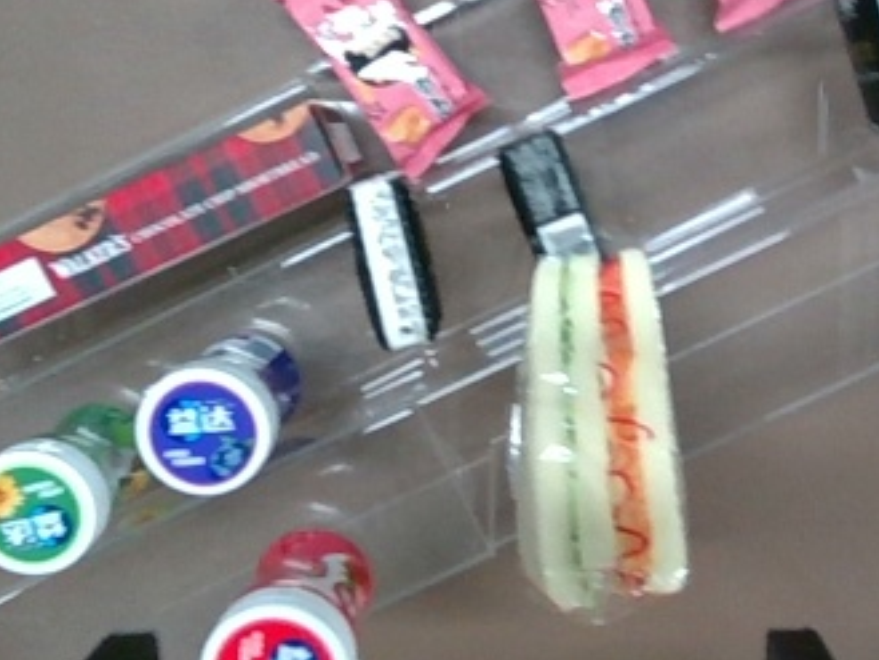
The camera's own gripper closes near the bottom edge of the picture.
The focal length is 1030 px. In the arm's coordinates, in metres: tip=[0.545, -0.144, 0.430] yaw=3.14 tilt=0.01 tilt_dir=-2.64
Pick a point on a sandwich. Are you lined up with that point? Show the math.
Sandwich: pixel (602, 431)
Going straight down, the gripper lands at: (521, 286)
Error right in the picture ≈ 0.033 m
Error up in the picture ≈ -0.028 m
Picture right, in the arm's axes = (cos(yaw), sin(yaw)) = (cos(3.14), sin(3.14)) = (-1.000, 0.002)
Picture up, in the arm's axes = (-sin(yaw), cos(yaw)) = (-0.002, -1.000)
Move = error right × picture right + error up × picture up = 0.033 × (-1.000, 0.002) + (-0.028) × (-0.002, -1.000) = (-0.033, 0.028) m
Target = tip + move = (0.545, -0.144) + (-0.033, 0.028) = (0.512, -0.116) m
Distance to move = √((-0.033)² + 0.028²) = 0.043 m
Lined up (within 0.02 m)? 0.043 ≥ 0.02, so no
